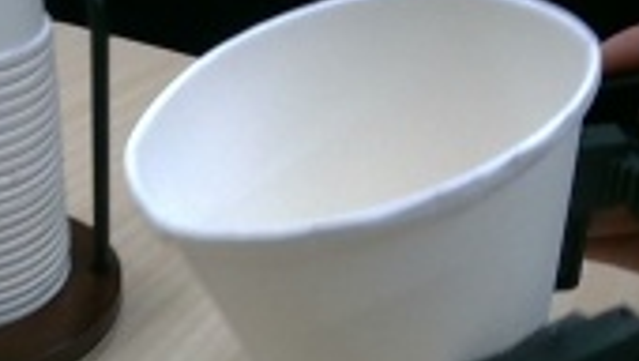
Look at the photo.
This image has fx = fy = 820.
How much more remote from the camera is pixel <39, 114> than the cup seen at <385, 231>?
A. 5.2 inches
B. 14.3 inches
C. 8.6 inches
A
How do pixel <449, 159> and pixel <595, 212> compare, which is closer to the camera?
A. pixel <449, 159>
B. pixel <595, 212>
A
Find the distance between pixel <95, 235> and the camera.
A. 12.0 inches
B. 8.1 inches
A
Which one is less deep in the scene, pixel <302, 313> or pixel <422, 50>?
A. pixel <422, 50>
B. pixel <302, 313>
B
